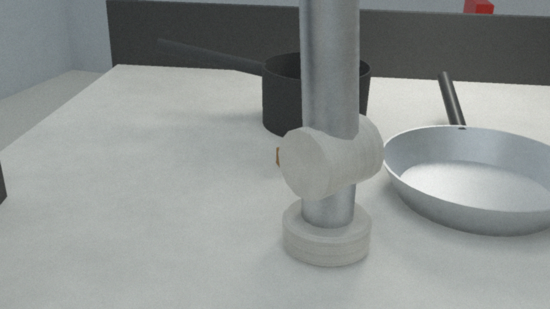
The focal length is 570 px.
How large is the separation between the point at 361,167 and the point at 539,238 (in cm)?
23.4

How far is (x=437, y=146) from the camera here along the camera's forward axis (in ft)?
2.59

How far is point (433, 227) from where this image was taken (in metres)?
0.64

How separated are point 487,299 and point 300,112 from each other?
39.5 centimetres

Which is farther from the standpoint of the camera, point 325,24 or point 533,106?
point 533,106

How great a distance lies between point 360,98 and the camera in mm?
845

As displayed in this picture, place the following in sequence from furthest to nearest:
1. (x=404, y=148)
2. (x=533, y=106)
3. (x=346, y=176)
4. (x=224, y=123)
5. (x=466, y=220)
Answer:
(x=533, y=106)
(x=224, y=123)
(x=404, y=148)
(x=466, y=220)
(x=346, y=176)

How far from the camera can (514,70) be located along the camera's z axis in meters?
1.12

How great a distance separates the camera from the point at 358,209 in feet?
1.96

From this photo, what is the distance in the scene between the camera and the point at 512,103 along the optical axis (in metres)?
1.03

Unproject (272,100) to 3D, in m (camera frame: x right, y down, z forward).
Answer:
(-0.004, -0.081, 0.853)

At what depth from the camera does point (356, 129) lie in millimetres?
536

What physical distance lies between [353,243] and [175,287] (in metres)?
0.17

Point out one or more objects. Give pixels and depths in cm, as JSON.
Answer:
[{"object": "pan", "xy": [471, 175], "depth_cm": 74.8}]

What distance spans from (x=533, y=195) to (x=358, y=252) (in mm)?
276

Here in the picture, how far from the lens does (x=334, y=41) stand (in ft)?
1.62

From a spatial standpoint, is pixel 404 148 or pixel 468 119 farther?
pixel 468 119

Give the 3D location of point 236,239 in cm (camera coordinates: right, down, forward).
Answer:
(-4.1, 9.0, 60.6)
